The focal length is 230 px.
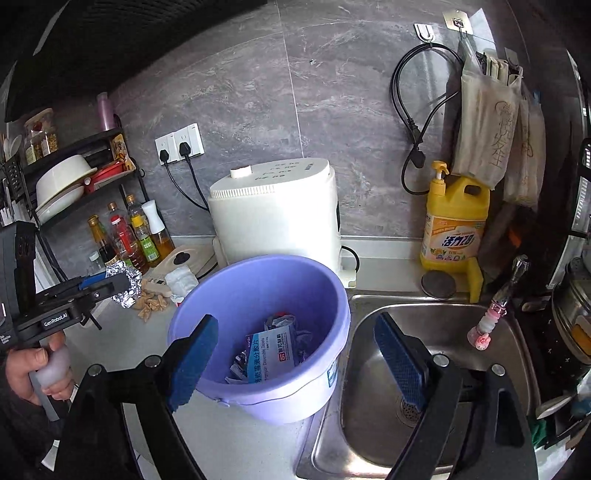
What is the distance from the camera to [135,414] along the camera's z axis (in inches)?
9.67

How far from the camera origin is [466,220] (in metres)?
0.354

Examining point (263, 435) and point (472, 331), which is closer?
point (263, 435)

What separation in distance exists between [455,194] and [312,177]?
290 millimetres

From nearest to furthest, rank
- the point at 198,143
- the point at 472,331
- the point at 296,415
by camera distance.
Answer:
1. the point at 296,415
2. the point at 472,331
3. the point at 198,143

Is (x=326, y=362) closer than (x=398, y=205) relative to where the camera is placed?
Yes

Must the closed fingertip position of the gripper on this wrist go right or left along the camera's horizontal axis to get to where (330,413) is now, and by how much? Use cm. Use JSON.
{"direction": "right", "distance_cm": 4.6}

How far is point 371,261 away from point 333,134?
0.994 ft

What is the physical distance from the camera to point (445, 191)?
0.361 meters

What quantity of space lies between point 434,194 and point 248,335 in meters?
0.418

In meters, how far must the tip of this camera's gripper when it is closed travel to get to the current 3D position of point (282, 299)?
0.194

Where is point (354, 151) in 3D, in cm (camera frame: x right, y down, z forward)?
(12.4, -21.1, 43.2)

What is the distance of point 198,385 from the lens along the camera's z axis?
152 millimetres

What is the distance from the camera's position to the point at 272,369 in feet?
0.812

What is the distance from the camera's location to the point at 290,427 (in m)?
0.241

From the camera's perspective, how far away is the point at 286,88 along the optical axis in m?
0.388

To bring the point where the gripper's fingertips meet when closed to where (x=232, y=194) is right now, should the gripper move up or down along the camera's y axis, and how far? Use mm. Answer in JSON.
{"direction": "up", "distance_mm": 117}

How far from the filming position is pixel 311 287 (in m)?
0.279

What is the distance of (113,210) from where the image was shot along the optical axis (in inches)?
23.25

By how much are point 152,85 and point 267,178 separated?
544 millimetres

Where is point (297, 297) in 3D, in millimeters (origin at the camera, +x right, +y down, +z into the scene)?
(2, 60, 307)

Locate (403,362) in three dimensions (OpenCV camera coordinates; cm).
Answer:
(4.5, 4.6, 8.0)

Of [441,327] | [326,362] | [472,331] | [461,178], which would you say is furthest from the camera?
[441,327]

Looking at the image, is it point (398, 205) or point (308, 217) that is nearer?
point (308, 217)

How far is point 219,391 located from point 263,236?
0.711 ft

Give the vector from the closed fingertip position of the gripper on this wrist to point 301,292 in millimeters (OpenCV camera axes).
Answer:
(7, 15, 168)

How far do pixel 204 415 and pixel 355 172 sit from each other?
1.761ft
